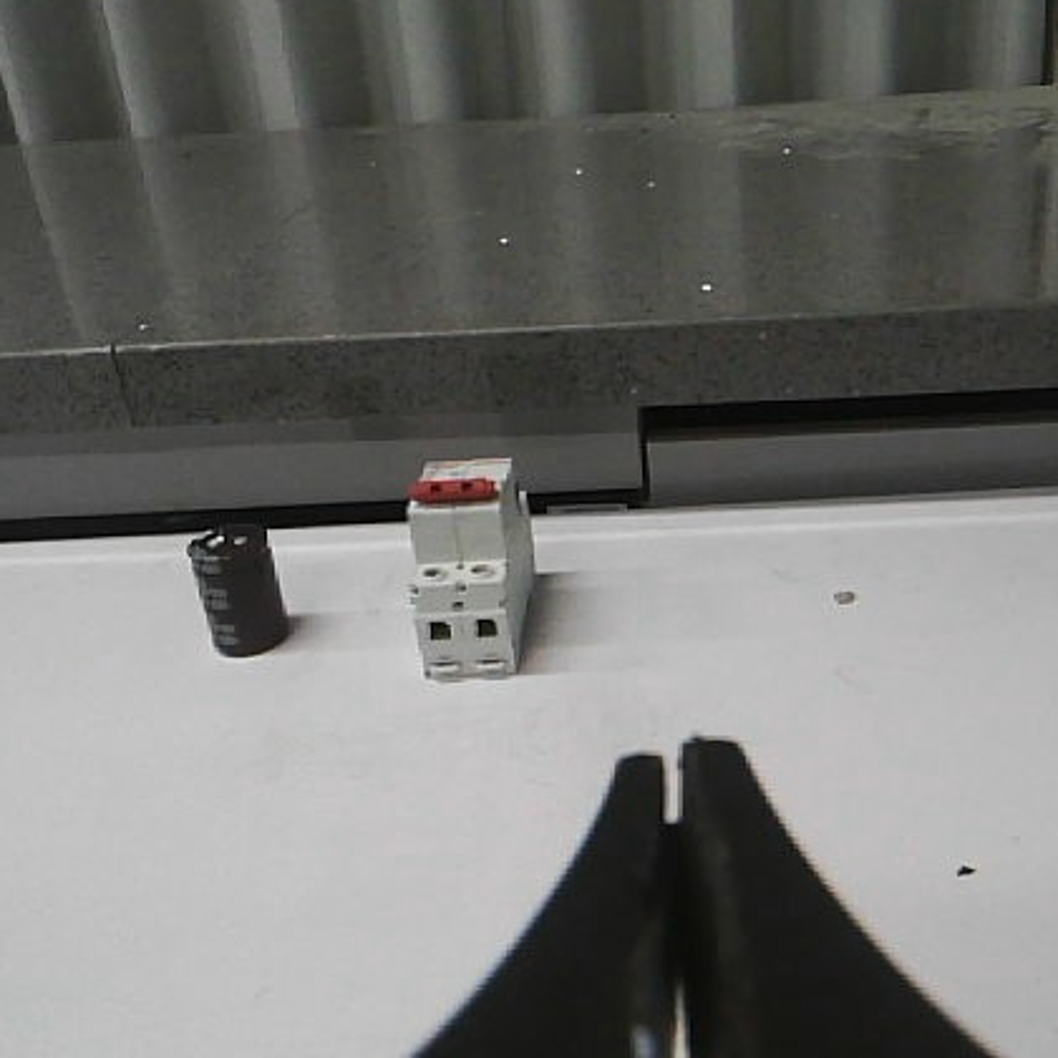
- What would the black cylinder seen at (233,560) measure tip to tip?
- My estimate is 0.051 metres.
